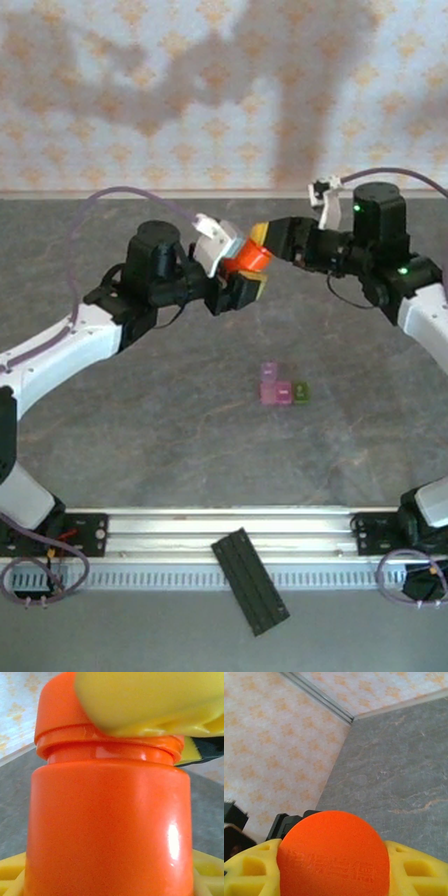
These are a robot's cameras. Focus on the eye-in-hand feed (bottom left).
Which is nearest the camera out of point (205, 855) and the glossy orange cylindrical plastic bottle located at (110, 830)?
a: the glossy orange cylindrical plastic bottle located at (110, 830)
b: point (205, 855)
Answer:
a
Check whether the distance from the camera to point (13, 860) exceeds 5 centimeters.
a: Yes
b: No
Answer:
a
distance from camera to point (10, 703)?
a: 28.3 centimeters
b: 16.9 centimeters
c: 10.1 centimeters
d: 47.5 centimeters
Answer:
d
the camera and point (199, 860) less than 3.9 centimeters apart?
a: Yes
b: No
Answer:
b
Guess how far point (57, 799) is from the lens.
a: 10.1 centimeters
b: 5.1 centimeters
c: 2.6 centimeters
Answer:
b
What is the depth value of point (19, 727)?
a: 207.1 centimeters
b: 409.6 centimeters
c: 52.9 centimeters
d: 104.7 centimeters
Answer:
c
